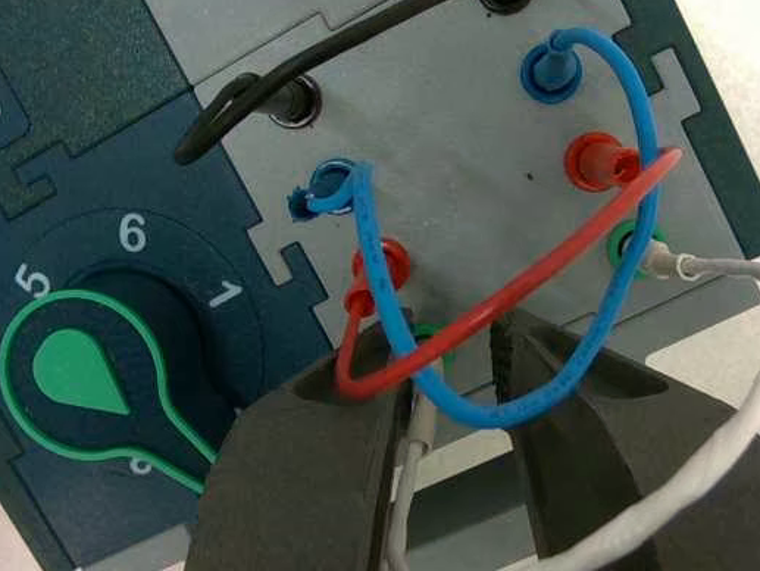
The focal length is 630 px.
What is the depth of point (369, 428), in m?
0.080
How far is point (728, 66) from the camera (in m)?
0.223
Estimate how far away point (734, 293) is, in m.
0.149
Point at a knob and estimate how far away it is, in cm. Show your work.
Location: (102, 371)
Endpoints: (4, 338), (221, 395)
Span in pixels = sqrt((221 - 4)^2 + (395 - 338)^2) = 224 px
Real span ≈ 5.2 cm
Depth = focal length * real span / span in pixels = 630 * 5.2 / 224 = 14.6 cm
